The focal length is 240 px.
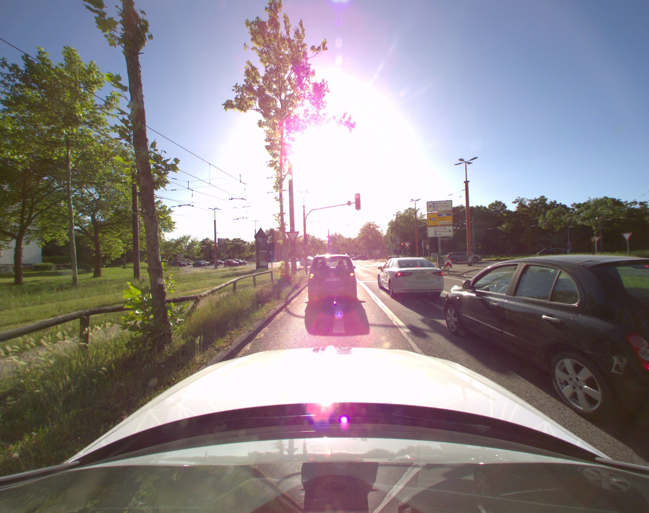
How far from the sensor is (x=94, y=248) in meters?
31.4

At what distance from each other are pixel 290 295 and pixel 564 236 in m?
74.0

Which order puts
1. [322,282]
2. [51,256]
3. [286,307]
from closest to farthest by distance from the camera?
1. [286,307]
2. [322,282]
3. [51,256]

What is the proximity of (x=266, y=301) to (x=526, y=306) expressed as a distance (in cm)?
638

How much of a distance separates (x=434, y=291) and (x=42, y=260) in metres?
60.6

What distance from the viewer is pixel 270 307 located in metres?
6.57

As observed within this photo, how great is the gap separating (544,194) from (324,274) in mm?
77333

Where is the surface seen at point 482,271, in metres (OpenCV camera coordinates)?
(2.58, 0.27, 4.07)

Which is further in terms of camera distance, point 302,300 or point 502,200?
point 502,200

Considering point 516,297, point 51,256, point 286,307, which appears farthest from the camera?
point 51,256

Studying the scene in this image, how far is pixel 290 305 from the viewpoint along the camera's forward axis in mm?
7787

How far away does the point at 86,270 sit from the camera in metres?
35.8

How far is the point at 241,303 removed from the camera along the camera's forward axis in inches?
255

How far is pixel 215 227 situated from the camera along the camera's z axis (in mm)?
51423

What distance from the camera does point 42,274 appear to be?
99.4ft

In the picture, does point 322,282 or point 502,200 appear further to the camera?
point 502,200

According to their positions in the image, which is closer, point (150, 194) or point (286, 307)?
point (150, 194)

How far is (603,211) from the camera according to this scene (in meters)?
31.7

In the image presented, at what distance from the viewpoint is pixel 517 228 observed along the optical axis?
60.8m

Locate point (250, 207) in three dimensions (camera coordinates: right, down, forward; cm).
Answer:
(-735, -436, 2257)

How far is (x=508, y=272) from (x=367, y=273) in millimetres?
17797

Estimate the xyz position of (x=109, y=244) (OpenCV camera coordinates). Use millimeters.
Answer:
(-25658, -1211, 28376)

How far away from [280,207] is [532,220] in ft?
237
